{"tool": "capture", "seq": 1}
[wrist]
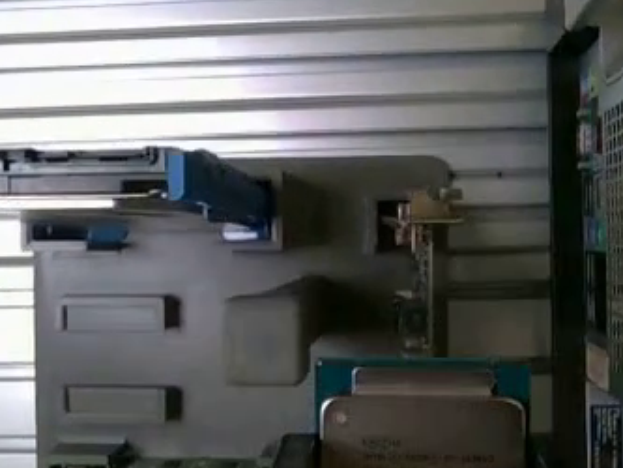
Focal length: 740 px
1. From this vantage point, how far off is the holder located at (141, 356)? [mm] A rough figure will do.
388
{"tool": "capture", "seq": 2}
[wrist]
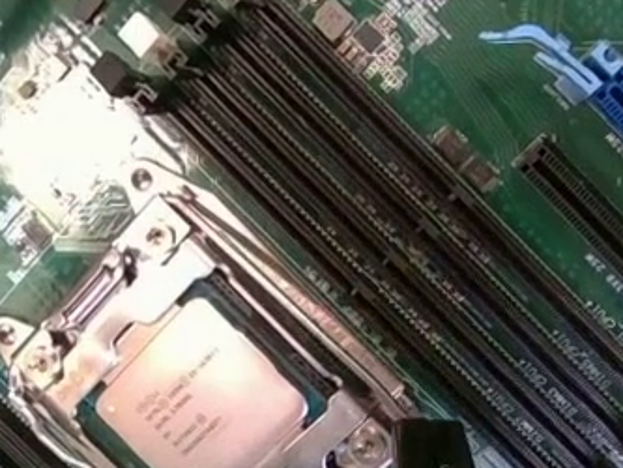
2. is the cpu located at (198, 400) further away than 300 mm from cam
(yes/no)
No
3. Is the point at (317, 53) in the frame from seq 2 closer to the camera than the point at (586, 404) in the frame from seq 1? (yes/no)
Yes
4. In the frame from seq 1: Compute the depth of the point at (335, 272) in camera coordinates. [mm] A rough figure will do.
375
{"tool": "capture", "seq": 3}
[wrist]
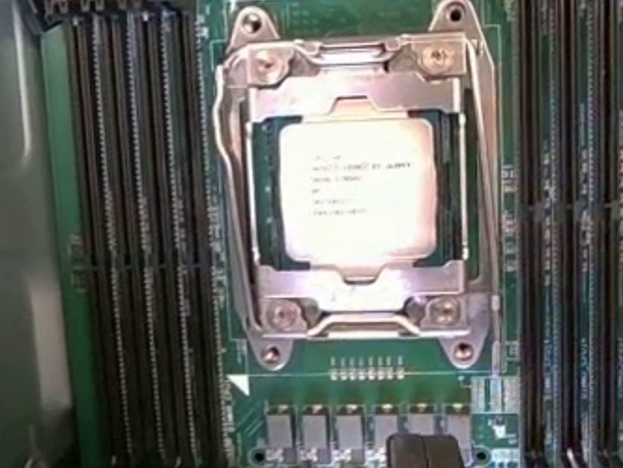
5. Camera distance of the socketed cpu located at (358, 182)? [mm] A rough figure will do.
201
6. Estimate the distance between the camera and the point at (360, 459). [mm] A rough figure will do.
215
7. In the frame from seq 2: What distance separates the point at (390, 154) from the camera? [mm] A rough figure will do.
159
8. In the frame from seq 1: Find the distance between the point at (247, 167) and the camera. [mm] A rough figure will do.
389
